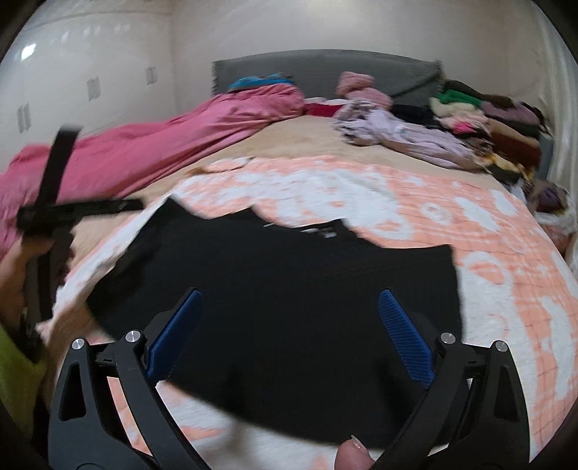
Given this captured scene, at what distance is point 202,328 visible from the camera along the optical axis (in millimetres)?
182

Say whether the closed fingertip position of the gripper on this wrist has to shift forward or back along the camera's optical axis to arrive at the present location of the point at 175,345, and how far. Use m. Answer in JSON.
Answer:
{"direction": "back", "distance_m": 0.053}

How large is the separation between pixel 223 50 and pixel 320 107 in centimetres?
143.8

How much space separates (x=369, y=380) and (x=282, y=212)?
0.28 meters

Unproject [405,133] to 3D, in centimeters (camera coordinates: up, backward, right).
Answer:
(38.7, -75.0, 46.9)

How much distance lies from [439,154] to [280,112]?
100.4cm

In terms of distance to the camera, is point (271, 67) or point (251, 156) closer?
point (251, 156)

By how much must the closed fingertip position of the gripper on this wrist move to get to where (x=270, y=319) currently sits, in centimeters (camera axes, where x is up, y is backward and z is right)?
(-4.4, -6.1, -1.7)

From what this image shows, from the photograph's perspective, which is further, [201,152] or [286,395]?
[201,152]

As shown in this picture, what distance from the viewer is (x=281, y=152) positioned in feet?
2.22

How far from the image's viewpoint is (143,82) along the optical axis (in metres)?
1.68

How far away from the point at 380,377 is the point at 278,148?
72.3cm

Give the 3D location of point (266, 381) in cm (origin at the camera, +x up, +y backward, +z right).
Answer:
(-11.8, -14.4, -1.7)

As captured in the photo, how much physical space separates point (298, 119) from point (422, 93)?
1130 millimetres

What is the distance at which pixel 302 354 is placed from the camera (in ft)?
0.52

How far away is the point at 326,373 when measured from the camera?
0.479ft

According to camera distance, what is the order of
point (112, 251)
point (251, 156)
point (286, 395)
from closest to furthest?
point (286, 395) → point (112, 251) → point (251, 156)

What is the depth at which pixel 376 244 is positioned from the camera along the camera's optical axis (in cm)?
26.5

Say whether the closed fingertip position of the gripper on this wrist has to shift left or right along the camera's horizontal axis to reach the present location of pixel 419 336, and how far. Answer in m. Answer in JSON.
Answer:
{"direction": "right", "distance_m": 0.050}

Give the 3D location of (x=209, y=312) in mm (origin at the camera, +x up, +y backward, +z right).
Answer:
(-80, -196, -77)

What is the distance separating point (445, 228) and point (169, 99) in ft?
9.90

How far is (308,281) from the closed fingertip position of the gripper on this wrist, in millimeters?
100

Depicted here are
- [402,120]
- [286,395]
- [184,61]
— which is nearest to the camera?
[286,395]

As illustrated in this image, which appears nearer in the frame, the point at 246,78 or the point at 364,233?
the point at 364,233

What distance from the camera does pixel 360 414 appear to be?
115 mm

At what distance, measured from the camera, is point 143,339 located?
0.209 ft

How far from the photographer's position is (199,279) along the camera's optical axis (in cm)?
22.7
